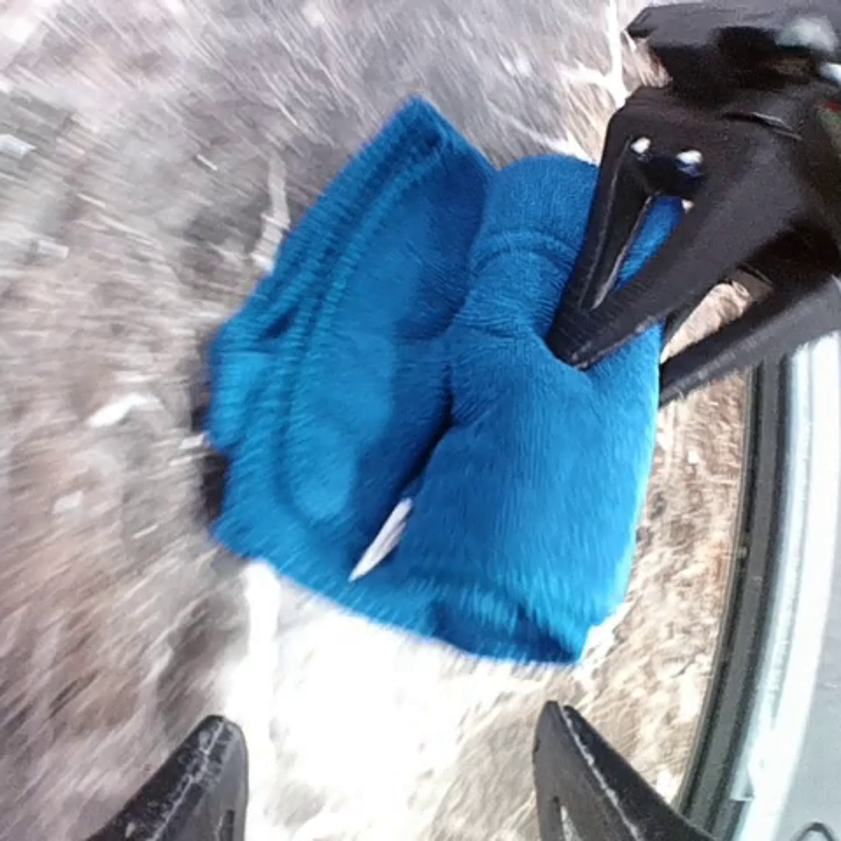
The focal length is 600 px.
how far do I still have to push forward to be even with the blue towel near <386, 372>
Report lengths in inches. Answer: Approximately 3.5 in.
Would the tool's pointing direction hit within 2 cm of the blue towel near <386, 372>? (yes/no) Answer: No.
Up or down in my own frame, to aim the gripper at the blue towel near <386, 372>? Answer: Up.
